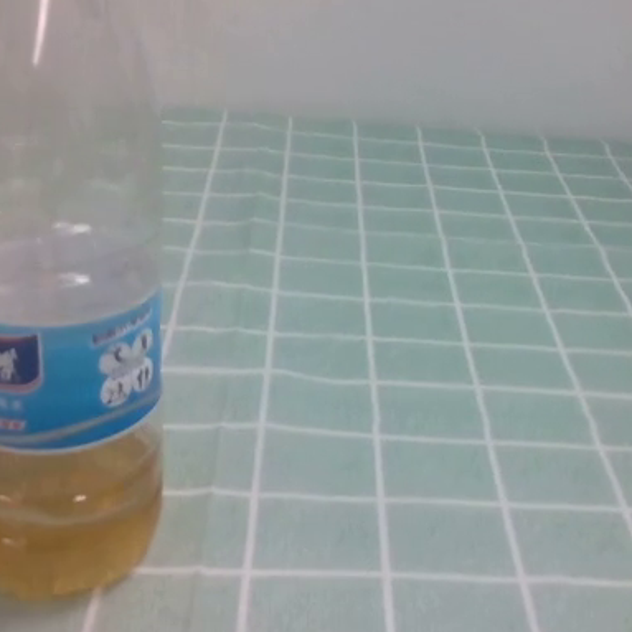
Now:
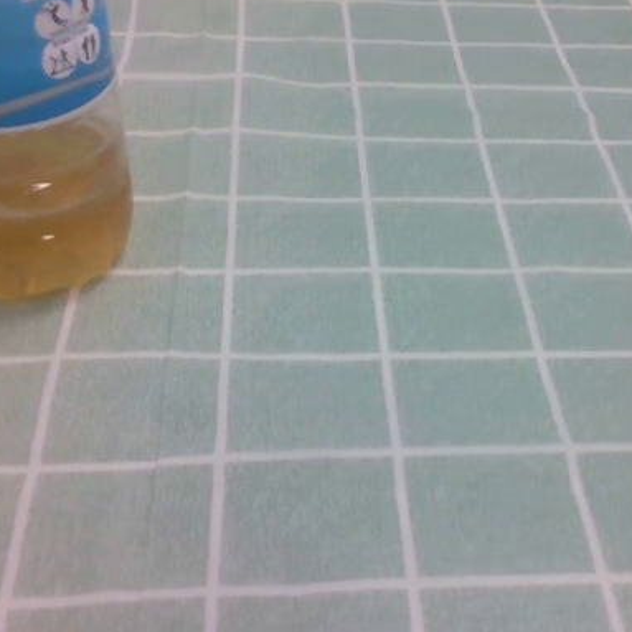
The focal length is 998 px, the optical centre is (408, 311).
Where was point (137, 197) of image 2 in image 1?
[166, 491]
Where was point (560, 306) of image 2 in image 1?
[563, 620]
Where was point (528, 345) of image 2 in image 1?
out of view
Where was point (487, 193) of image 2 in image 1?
[494, 495]
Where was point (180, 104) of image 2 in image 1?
[212, 398]
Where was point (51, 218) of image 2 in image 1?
[87, 525]
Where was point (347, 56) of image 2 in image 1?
[367, 354]
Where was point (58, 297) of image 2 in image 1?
[82, 597]
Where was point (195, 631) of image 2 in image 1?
out of view
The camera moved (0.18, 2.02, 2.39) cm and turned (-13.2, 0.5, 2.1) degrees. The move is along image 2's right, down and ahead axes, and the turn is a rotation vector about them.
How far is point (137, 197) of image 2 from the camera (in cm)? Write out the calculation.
In image 1: (166, 491)
Lens distortion: small
With the camera's turn undone = (166, 491) rotated by (13.2, -0.5, -2.1) degrees = (163, 268)
Disparity in y = 268 - 197 = 71 px
Pixels from centre = 268 - 311 = -43 px
Depth = (focal length · move down - pixels from centre · move ahead) / disparity = (998 · 2.02 - (-43) · 2.39) / 71 = (2015.96 - (-102.77)) / 71 = 2118.73 / 71 = 29.8 cm
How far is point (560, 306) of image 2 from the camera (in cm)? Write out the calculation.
In image 1: (563, 620)
Lens distortion: small
With the camera's turn undone = (563, 620) rotated by (13.2, -0.5, -2.1) degrees = (554, 375)
Disparity in y = 375 - 306 = 69 px
Pixels from centre = 375 - 311 = 64 px
Depth = (focal length · move down - pixels from centre · move ahead) / disparity = (998 · 2.02 - 64 · 2.39) / 69 = (2015.96 - 152.96) / 69 = 1863 / 69 = 27.0 cm
